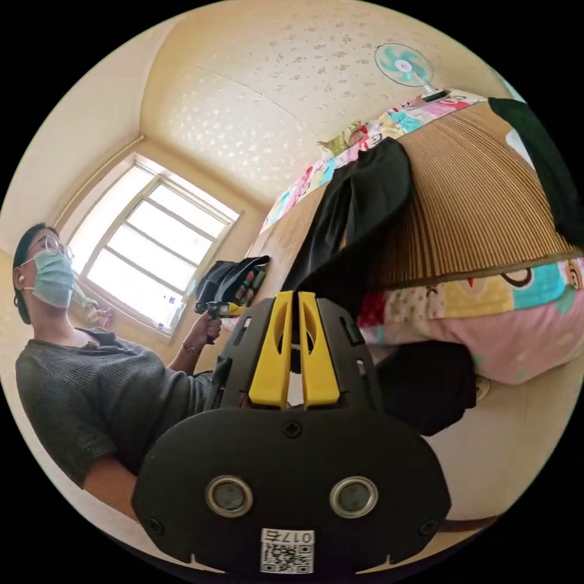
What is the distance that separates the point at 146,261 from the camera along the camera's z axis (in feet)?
5.176

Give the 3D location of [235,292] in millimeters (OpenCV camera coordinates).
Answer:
(-283, -26, 864)

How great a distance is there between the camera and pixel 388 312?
294 mm

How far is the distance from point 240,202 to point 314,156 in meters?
1.134

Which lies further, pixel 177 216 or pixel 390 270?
pixel 177 216

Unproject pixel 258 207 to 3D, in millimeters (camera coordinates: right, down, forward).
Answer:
(-424, -1246, 2155)

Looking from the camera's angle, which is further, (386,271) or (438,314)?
(386,271)

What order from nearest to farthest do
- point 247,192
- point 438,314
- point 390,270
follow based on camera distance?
1. point 438,314
2. point 390,270
3. point 247,192

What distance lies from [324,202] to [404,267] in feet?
1.873

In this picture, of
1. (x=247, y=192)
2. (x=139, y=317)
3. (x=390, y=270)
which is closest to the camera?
(x=390, y=270)

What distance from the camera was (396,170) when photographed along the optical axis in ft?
1.364

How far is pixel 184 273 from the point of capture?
1.825 meters

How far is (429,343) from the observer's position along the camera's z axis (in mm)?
225

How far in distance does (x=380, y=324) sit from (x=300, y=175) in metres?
1.856

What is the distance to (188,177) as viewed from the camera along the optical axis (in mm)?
1662

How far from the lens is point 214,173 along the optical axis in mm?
1796

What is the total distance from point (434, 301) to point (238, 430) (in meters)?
0.320

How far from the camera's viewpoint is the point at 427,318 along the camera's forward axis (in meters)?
0.229

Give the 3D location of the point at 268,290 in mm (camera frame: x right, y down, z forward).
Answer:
(-93, -33, 756)

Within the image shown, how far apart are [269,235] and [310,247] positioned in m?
0.751

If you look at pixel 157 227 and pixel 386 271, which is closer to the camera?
pixel 386 271

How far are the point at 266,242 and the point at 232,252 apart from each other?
867 mm

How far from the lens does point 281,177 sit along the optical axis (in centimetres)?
167.1
